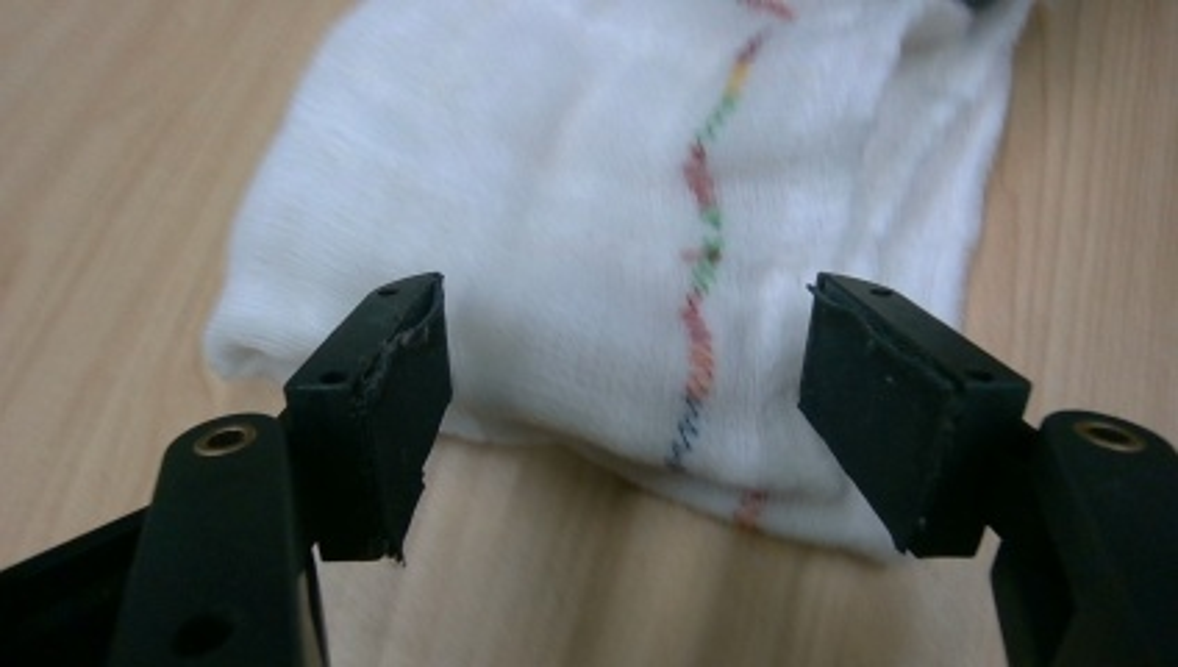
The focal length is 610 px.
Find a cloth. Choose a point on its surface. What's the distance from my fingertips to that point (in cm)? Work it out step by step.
Where the fingertips would meet: pixel (615, 307), depth ~ 10.8 cm
Cloth: pixel (623, 159), depth ~ 12.7 cm
Forward = object depth - fingertip depth = 12.7 - 10.8 = 1.9 cm
Right of the fingertips ~ 0.3 cm
Down from the fingertips ~ -3.2 cm
Straight-line distance = sqrt(forward**2 + right**2 + down**2) = sqrt(1.9**2 + 0.3**2 + (-3.2)**2) = 3.7 cm
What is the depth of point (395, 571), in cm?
12.0
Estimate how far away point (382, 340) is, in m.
0.079
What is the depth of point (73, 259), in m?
0.160
